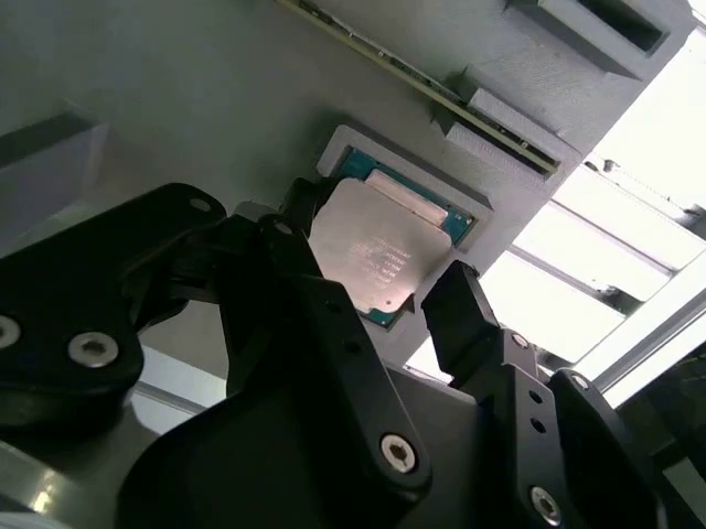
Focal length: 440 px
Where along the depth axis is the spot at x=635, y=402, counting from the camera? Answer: 51.8 inches
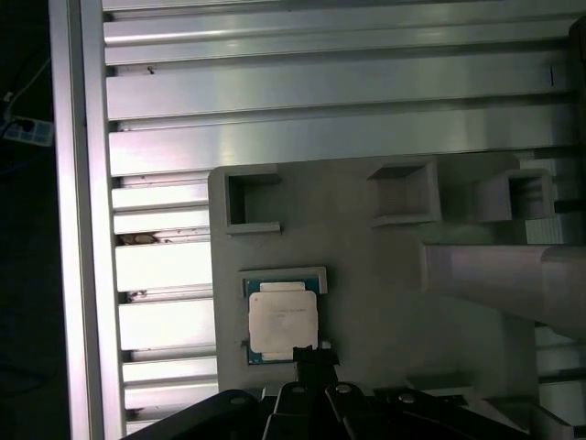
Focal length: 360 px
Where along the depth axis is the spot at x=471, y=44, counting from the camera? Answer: 10.3 inches
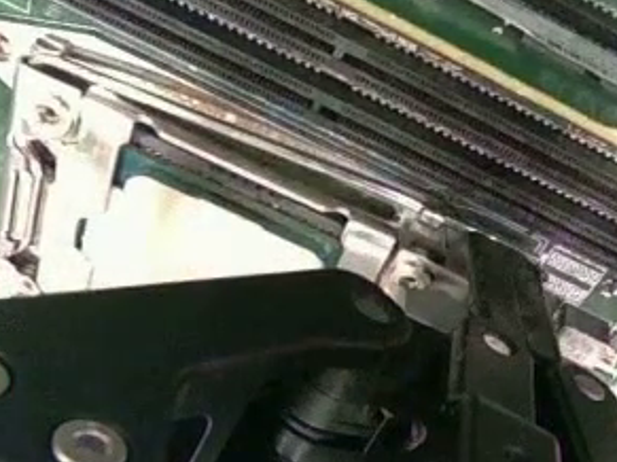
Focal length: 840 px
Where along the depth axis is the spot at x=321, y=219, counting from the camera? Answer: 6.2 inches
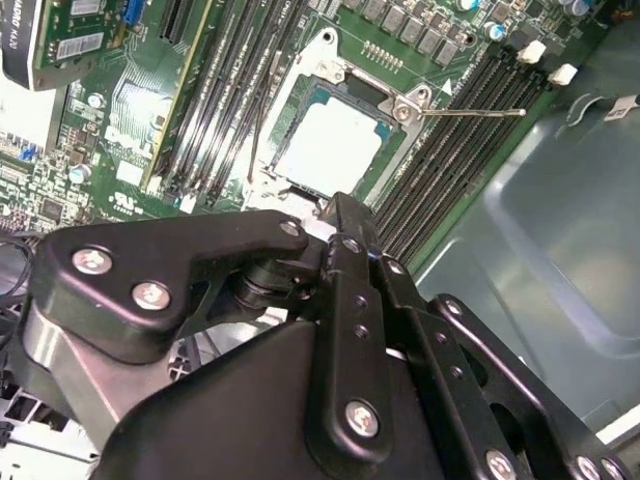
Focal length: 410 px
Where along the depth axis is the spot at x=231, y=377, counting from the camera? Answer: 2.6 inches
